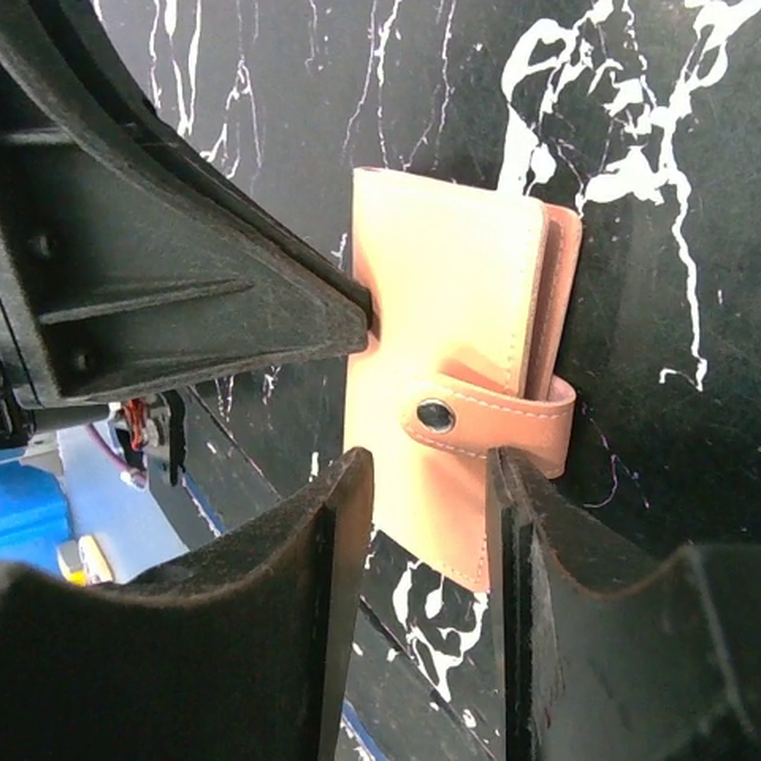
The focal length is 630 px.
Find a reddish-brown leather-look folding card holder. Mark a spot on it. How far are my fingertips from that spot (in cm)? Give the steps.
Where the fingertips would meet: at (428, 456), depth ≈ 14.9 cm
Reddish-brown leather-look folding card holder: at (466, 268), depth ≈ 15.0 cm
Forward = object depth - fingertip depth = 15.0 - 14.9 = 0.1 cm
Right of the fingertips ≈ 0.9 cm
Down from the fingertips ≈ -4.5 cm
Distance = √(forward² + right² + down²) = √(0.1² + 0.9² + (-4.5)²) = 4.6 cm
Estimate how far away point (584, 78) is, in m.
0.136
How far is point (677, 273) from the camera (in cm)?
13.0
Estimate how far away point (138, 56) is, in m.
0.312
